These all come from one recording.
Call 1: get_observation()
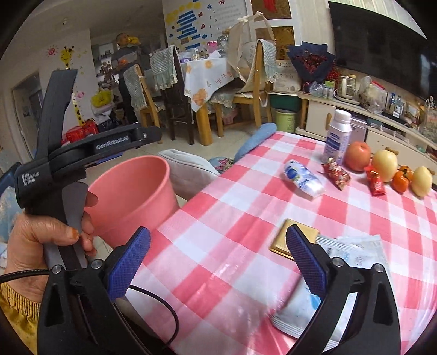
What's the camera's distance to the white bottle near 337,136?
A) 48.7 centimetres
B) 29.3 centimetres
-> B) 29.3 centimetres
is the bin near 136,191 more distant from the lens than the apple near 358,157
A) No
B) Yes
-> B) Yes
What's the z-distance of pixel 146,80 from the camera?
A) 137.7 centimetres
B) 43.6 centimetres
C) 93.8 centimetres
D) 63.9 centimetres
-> A) 137.7 centimetres
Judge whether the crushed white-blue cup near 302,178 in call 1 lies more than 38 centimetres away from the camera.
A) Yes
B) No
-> B) No
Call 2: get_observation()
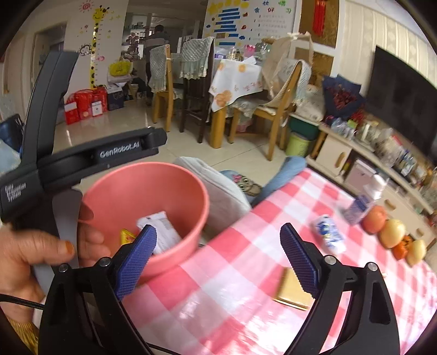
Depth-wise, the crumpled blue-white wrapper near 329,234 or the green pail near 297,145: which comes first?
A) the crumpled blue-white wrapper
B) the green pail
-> A) the crumpled blue-white wrapper
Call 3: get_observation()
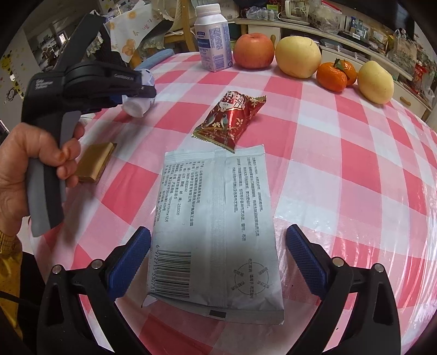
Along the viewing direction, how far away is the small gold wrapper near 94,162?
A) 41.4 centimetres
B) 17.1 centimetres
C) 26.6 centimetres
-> B) 17.1 centimetres
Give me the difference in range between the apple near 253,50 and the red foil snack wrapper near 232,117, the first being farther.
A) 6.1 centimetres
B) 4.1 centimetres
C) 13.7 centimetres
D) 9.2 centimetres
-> A) 6.1 centimetres
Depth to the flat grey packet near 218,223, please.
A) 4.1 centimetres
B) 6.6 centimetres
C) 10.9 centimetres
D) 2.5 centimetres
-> C) 10.9 centimetres
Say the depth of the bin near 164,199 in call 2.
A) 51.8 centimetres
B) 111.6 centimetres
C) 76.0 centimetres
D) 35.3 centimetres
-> D) 35.3 centimetres
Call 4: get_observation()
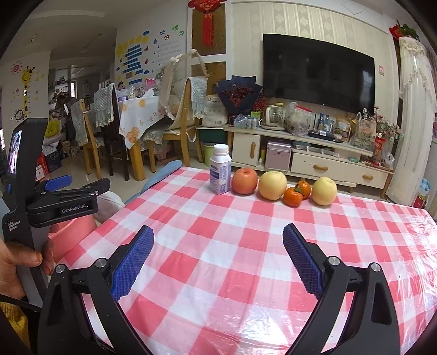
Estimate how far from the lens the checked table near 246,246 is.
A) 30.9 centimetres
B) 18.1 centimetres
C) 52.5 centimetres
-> A) 30.9 centimetres
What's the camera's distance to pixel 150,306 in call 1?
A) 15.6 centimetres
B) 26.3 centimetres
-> A) 15.6 centimetres
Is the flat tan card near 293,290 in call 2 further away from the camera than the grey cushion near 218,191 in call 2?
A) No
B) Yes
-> A) No
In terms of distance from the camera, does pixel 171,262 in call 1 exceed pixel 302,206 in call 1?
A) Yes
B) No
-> B) No
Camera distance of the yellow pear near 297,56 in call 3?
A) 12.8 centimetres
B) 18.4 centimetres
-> B) 18.4 centimetres
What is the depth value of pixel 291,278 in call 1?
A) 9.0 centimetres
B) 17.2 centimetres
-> B) 17.2 centimetres
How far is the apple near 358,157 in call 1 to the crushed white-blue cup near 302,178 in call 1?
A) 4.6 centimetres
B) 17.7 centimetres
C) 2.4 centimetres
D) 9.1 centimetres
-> B) 17.7 centimetres
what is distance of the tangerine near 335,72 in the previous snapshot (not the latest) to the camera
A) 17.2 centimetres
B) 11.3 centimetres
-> A) 17.2 centimetres
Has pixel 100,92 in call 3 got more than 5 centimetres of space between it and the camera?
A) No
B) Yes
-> B) Yes
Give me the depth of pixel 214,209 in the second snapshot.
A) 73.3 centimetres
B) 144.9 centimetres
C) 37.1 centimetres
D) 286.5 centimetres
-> C) 37.1 centimetres
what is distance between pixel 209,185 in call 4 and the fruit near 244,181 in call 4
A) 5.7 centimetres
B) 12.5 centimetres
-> B) 12.5 centimetres
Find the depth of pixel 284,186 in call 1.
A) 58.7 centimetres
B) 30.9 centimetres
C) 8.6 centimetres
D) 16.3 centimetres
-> B) 30.9 centimetres
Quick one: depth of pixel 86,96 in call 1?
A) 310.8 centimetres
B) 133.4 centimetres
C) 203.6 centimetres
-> C) 203.6 centimetres
